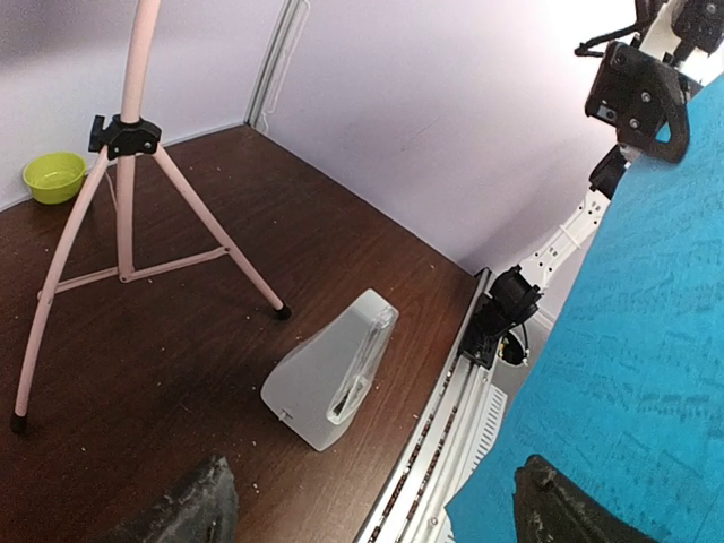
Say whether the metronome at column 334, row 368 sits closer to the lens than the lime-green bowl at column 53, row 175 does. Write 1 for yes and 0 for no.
1
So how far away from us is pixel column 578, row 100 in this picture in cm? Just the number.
61.9
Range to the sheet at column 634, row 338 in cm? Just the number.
13.6
